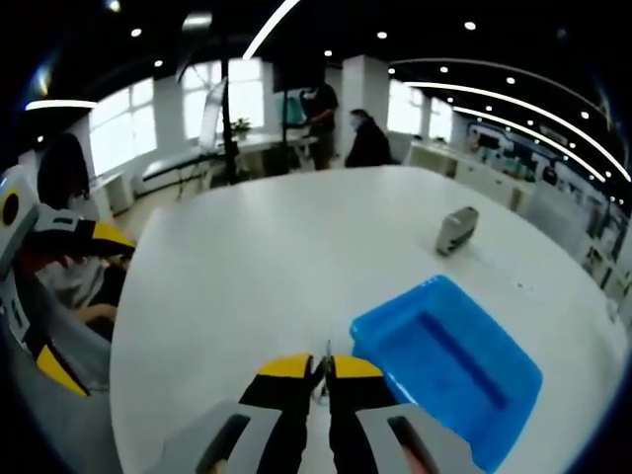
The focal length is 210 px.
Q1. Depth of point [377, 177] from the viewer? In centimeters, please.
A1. The camera is 67.5 cm from point [377, 177].

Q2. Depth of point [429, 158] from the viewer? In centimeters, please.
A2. The camera is 256.6 cm from point [429, 158].

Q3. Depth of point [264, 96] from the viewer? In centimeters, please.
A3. The camera is 314.8 cm from point [264, 96].

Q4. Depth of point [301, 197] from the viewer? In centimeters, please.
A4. The camera is 49.0 cm from point [301, 197].

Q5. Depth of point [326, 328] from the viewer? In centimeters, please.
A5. The camera is 20.1 cm from point [326, 328].

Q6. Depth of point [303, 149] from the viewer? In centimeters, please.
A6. The camera is 212.4 cm from point [303, 149].

